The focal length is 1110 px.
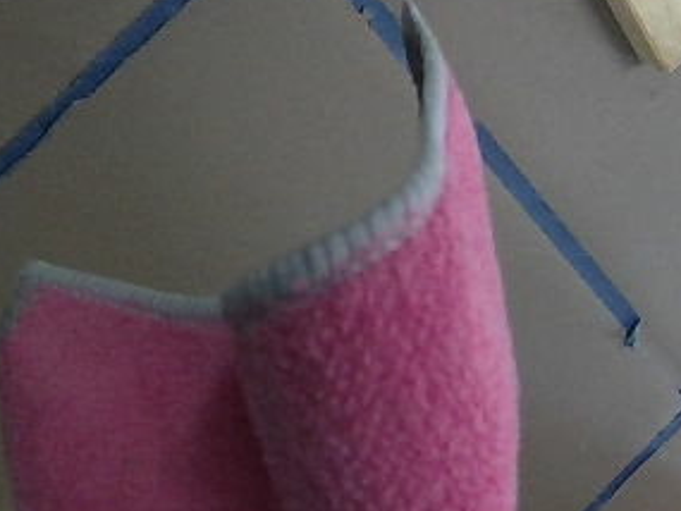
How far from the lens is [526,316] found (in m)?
0.542

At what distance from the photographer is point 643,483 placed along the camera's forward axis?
64.6 centimetres

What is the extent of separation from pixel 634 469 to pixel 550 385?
102 millimetres

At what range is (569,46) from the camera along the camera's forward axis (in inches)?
18.63

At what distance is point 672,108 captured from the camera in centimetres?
51.7

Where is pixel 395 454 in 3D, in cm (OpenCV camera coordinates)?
(0.7, 2.7, 15.2)

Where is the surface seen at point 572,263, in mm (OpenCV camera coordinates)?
(112, 4, 538)

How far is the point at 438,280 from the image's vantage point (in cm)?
15.1

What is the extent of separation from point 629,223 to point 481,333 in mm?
404

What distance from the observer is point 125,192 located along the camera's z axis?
0.417 metres

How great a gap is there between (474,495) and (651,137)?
1.303 ft

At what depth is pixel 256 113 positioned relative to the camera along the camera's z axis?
1.392ft

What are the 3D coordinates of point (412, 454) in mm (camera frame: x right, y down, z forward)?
(10, 27, 152)

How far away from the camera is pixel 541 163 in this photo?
0.499 m

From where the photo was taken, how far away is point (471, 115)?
0.468m

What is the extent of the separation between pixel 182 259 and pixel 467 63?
141mm
